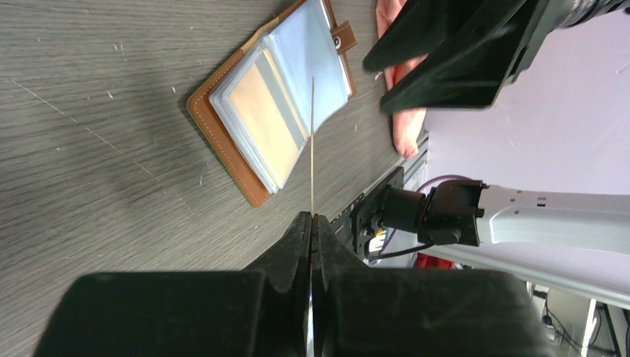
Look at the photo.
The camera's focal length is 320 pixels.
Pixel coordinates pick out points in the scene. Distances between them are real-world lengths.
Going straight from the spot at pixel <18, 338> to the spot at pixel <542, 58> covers 76.1 cm.
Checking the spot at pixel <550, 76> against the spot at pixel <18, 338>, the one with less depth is the spot at pixel <18, 338>.
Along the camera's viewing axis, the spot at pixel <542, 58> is 58.2 cm out.
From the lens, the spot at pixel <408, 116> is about 48.6 cm away.
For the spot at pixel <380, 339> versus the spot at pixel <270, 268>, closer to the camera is the spot at pixel <380, 339>.
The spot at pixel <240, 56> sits 20.7 cm from the camera.
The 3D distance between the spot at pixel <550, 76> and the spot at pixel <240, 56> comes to 62.3 cm.
